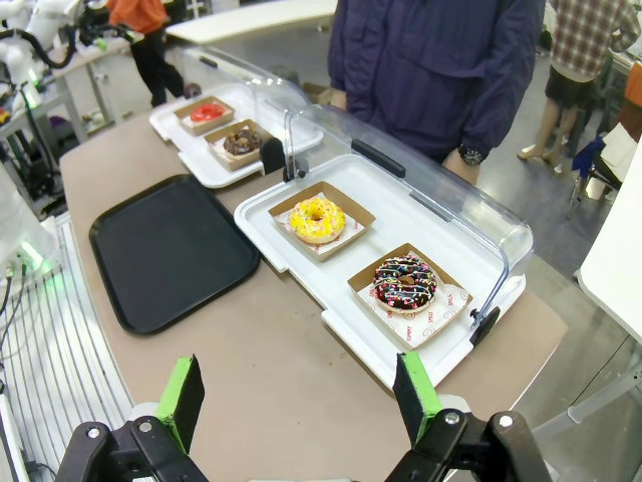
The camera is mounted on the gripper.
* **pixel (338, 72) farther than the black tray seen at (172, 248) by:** 0.2 m
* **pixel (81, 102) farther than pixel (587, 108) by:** 1.2 m
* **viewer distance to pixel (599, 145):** 1.7 m
